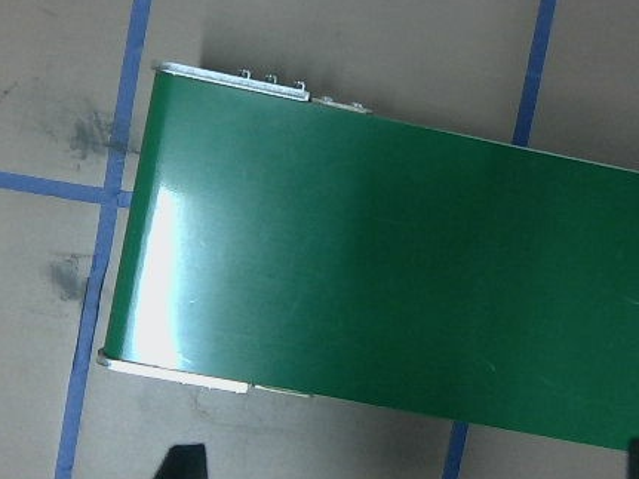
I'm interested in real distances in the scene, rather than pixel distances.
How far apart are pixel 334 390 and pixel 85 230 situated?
184 millimetres

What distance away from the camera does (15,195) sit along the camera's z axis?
42.8 centimetres

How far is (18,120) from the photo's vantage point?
1.385ft

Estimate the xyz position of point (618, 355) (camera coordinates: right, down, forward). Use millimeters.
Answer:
(162, 63, 365)

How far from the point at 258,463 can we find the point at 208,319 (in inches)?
5.13

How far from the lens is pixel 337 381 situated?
368 millimetres

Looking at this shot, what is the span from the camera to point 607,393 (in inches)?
14.45

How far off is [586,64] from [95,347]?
0.353 m

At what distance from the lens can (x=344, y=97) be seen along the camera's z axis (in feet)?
1.373

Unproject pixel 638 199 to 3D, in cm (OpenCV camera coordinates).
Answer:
(17.0, -2.1, 35.6)

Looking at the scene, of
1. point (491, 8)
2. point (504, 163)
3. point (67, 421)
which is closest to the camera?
point (504, 163)

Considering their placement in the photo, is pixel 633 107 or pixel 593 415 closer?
pixel 593 415

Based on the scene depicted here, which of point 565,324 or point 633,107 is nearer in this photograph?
point 565,324

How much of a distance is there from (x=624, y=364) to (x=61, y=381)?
33.4cm

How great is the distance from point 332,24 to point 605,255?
20.9 centimetres

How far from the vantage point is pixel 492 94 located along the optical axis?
417mm

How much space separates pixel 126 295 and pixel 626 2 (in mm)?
343

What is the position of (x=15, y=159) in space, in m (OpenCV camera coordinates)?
(-0.184, -0.049, 0.425)

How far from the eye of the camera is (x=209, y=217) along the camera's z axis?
14.13 inches

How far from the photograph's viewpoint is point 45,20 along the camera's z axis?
0.415 meters

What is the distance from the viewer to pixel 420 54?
415 mm

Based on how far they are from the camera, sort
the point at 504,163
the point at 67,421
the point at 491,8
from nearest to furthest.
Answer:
the point at 504,163, the point at 491,8, the point at 67,421

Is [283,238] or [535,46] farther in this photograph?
[535,46]
